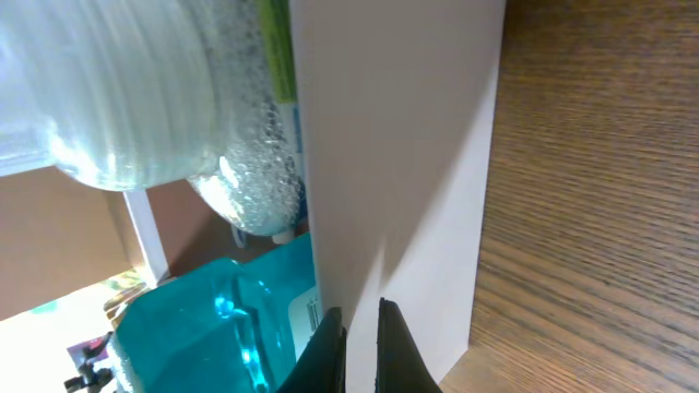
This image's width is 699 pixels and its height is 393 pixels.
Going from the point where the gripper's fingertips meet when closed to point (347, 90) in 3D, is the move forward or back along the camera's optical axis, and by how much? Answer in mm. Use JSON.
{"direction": "back", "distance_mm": 20}

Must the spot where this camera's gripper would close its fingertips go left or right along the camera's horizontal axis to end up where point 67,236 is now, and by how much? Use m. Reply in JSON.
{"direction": "left", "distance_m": 0.592}

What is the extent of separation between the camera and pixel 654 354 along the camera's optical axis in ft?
0.406

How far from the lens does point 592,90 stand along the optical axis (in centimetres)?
11.3

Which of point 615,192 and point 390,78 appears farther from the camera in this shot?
point 615,192

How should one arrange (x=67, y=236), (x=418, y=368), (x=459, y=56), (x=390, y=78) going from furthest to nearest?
1. (x=67, y=236)
2. (x=459, y=56)
3. (x=390, y=78)
4. (x=418, y=368)

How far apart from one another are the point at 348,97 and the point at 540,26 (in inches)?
3.31

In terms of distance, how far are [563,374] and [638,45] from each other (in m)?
0.131

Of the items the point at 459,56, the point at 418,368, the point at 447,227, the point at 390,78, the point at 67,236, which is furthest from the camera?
the point at 67,236

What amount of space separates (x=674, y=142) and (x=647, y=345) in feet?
0.239

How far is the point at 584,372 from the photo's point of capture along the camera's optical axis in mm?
144

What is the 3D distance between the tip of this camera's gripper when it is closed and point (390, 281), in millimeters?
20

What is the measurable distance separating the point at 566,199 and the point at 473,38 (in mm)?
67

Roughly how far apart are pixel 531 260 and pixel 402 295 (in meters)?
0.065

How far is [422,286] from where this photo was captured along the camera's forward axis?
0.409 feet

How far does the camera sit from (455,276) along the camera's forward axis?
0.483 feet

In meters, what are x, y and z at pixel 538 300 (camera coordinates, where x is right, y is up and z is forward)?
(0.081, -0.044, 0.148)

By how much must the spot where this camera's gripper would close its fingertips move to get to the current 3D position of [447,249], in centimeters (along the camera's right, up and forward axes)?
(3.8, 1.5, 3.9)

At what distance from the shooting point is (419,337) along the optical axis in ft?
0.449

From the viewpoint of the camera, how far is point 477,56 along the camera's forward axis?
11.6cm

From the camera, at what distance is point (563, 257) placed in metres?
0.136

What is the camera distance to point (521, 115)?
0.130m

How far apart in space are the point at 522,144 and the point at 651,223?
4.7 centimetres

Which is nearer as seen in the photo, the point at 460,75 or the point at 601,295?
the point at 460,75

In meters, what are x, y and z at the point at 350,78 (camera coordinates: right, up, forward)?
(0.001, 0.025, 0.075)

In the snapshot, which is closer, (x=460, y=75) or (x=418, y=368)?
(x=418, y=368)

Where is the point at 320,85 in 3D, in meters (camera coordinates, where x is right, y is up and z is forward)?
(-0.005, 0.022, 0.070)
